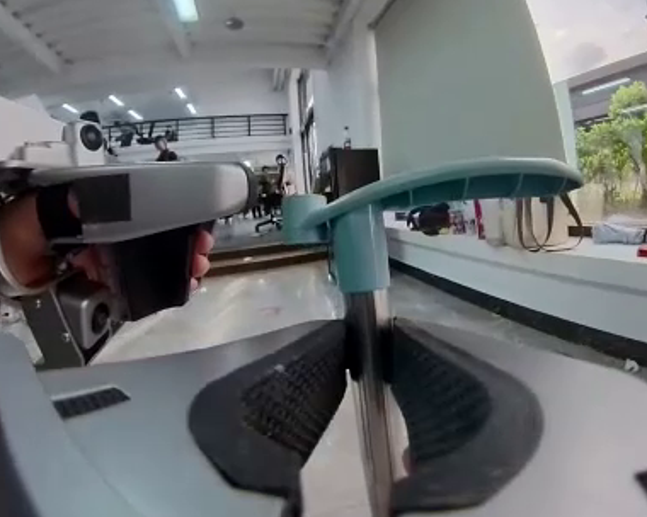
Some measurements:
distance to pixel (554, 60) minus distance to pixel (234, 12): -1.54 meters
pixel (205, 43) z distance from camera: 2.87 meters
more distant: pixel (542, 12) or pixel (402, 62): pixel (402, 62)
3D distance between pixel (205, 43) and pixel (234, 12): 0.87 meters
